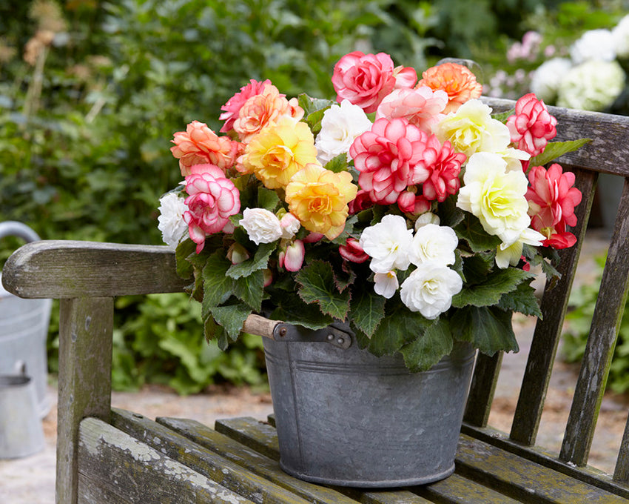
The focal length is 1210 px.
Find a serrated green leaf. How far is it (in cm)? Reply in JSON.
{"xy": [490, 288], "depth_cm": 154.6}
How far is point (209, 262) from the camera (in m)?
1.604
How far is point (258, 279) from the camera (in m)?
1.556
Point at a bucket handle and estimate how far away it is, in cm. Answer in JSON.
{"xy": [295, 332], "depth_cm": 158.3}
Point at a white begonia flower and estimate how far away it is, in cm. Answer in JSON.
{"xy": [495, 196], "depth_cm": 151.9}
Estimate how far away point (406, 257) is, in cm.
150.3
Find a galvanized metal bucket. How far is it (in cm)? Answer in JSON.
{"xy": [365, 413], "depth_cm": 162.0}
